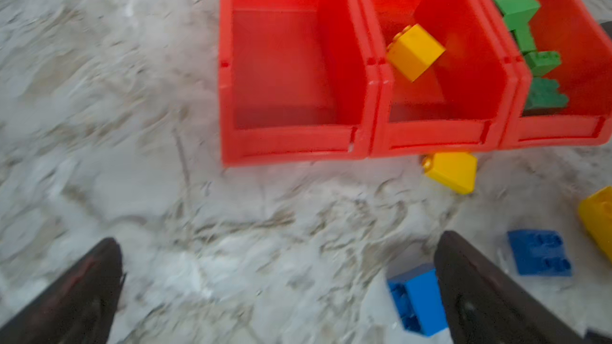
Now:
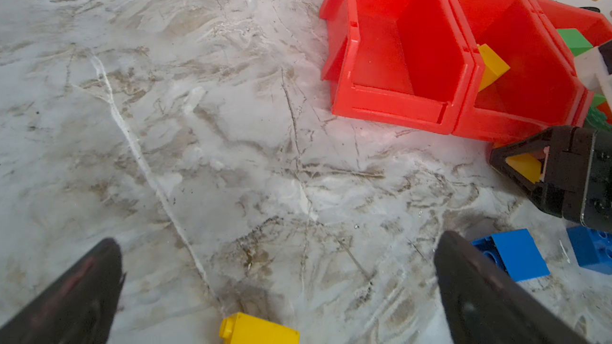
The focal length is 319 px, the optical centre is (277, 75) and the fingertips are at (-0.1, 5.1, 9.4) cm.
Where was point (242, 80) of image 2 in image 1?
[124, 136]
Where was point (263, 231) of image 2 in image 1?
[145, 327]
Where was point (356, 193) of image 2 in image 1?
[259, 250]
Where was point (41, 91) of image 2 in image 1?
out of view
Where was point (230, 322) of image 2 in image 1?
out of view
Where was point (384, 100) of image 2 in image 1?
[280, 139]
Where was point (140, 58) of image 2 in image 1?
out of view
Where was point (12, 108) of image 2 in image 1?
out of view
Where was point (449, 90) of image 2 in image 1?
[357, 112]
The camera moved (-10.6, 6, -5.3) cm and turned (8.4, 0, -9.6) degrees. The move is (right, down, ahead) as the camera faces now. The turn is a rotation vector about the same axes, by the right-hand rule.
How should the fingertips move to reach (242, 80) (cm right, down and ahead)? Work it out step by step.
Match in image 1: (124, 136)
Lens distortion: small
Without the rotation = (124, 136) rotated by (-8.4, 0, 9.6) degrees = (107, 158)
Disparity in x = 107 - 242 = -135 px
Pixels from centre = 107 - 277 = -170 px
Depth = (focal length × move right - pixels from centre × move ahead) / disparity = (319 × (-10.6) - (-170) × (-5.3)) / (-135) = (-3381.4 - 901) / (-135) = -4282.4 / (-135) = 31.7 cm
Right of the camera = (x - centre x) × depth / focal length = (242 - 277) × 31.7 / 319 = -3.5 cm
Down from the camera = (y - centre y) × depth / focal length = (80 - 75) × 31.7 / 319 = 0.5 cm
Offset = (right, down, depth) - fingertips = (-3.5, 0.5, 31.7) - (-0.1, 5.1, 9.4) = (-3.4, -4.6, 22.3) cm
Between the fingers? no
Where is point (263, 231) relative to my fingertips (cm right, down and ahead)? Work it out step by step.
Match in image 1: (145, 327)
Lens distortion: small
Without the rotation = (145, 327) rotated by (-8.4, 0, 9.6) degrees = (77, 382)
Disparity in x = 77 - 263 = -186 px
Pixels from centre = 77 - 277 = -200 px
Depth = (focal length × move right - pixels from centre × move ahead) / disparity = (319 × (-10.6) - (-200) × (-5.3)) / (-186) = (-3381.4 - 1060) / (-186) = -4441.4 / (-186) = 23.9 cm
Right of the camera ≈ -1.0 cm
Down from the camera ≈ 10.9 cm
Offset = (right, down, depth) - fingertips = (-1.0, 10.9, 23.9) - (-0.1, 5.1, 9.4) = (-0.9, 5.8, 14.5) cm
Between the fingers? no
